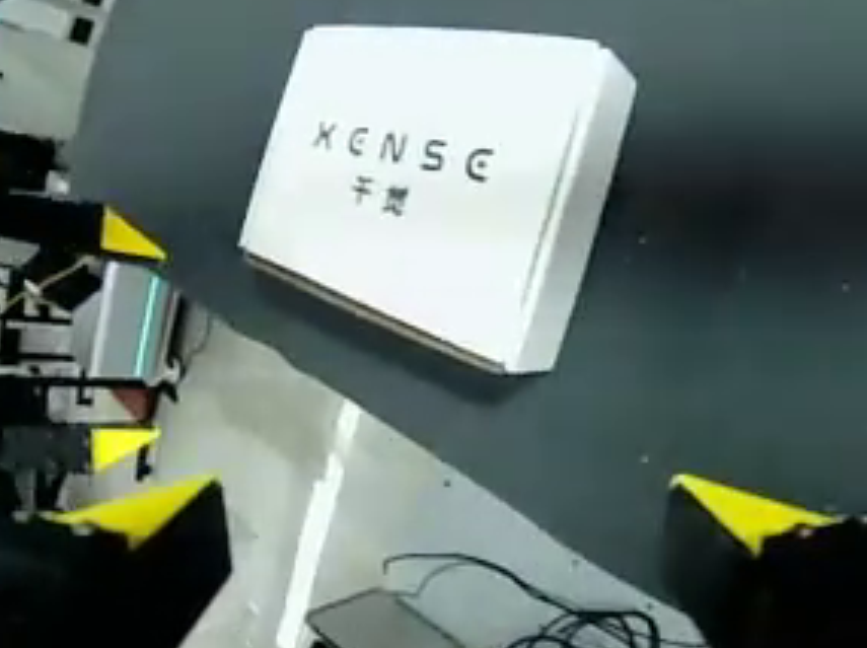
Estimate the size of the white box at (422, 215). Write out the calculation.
True size ≈ 14.8 cm
Edges: (391, 324), (477, 32)
Apparent size = sqrt((477 - 391)^2 + (324 - 32)^2) = 304 px
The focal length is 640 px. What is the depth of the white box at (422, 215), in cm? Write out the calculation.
Distance from the camera = focal length * true size / apparent size = 640 * 14.8 / 304 = 31.2 cm
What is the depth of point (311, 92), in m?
0.37
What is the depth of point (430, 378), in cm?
33.5
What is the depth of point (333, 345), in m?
0.38
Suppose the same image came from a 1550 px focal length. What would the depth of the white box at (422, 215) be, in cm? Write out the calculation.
Distance from the camera = focal length * true size / apparent size = 1550 * 14.8 / 304 = 75.5 cm
